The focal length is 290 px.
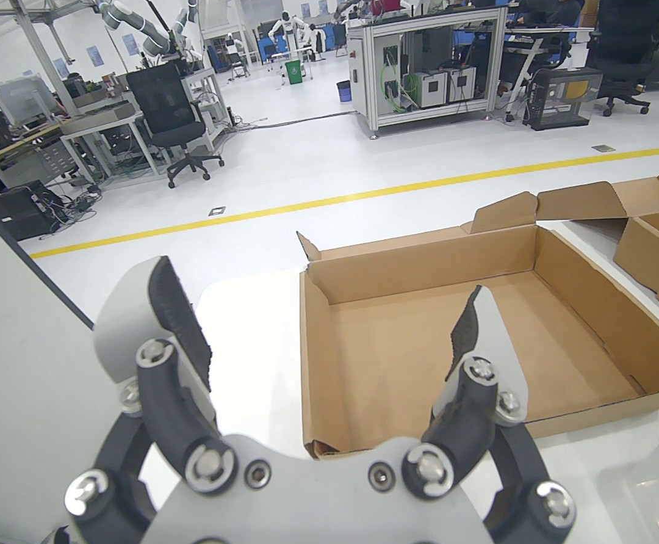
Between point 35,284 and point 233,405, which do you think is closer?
point 233,405

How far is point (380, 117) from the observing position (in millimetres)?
2885

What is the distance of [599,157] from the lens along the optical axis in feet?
6.646

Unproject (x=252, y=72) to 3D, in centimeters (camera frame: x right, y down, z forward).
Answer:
(-164.0, -423.7, 601.4)

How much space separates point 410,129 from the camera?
293.7cm

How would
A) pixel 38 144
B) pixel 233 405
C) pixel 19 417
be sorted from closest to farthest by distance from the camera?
1. pixel 233 405
2. pixel 19 417
3. pixel 38 144

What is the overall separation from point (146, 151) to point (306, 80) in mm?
3648

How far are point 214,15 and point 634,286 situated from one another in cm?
677.0

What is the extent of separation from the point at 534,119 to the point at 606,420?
3092mm

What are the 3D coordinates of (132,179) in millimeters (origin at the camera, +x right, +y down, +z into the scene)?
(-2233, -1047, 3160)

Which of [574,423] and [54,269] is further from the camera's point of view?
[54,269]

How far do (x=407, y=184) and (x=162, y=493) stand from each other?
217.8cm

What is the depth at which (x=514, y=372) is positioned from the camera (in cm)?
9.0

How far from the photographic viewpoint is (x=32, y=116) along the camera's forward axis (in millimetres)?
2944

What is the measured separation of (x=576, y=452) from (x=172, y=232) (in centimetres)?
239.9

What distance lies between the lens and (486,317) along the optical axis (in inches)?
4.09

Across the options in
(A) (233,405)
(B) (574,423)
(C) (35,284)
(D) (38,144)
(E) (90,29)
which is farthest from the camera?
(E) (90,29)

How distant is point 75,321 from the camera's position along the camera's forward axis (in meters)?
0.499

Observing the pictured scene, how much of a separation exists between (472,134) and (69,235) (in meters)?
3.727

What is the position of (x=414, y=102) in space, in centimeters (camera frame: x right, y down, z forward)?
(84.7, -168.5, 287.8)

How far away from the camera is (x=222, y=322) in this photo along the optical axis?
0.431 metres

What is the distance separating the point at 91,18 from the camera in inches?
124.28
